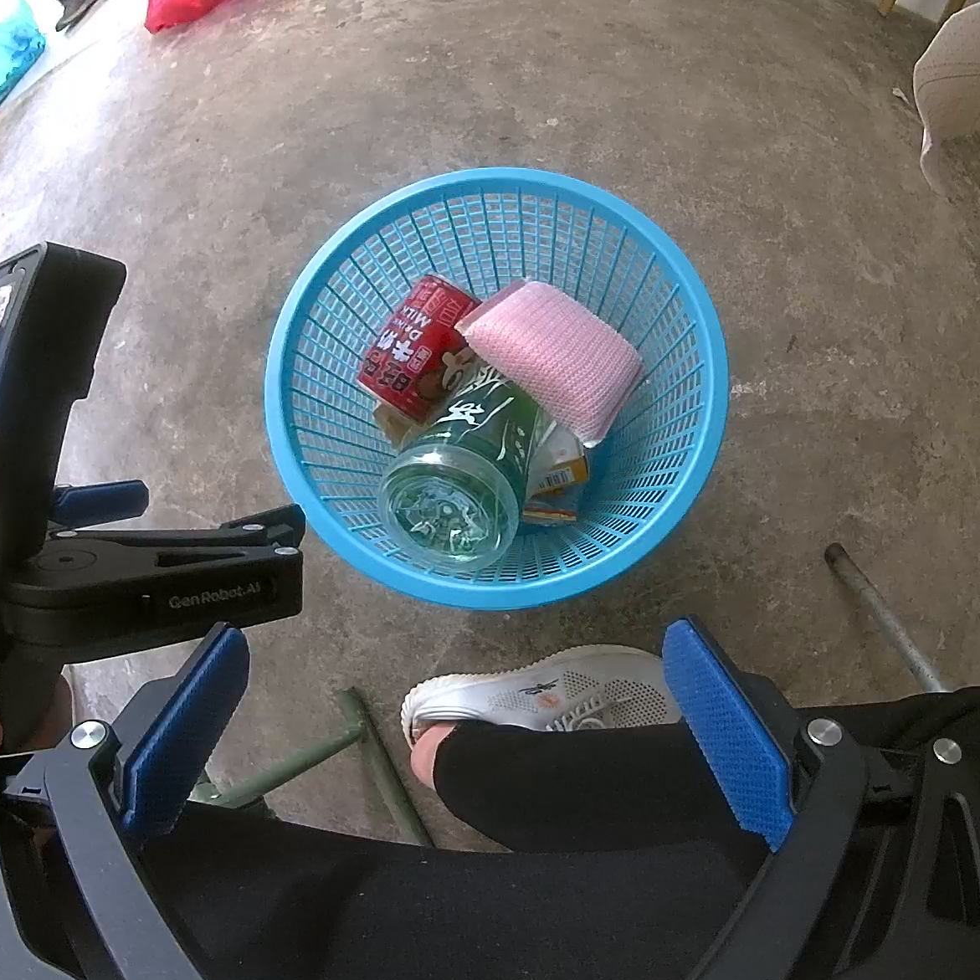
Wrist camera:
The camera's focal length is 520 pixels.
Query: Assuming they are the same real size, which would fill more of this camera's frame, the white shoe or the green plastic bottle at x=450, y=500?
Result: the green plastic bottle
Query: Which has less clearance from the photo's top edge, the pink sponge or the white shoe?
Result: the pink sponge
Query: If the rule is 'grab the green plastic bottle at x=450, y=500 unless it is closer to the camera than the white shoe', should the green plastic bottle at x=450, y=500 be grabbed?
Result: no
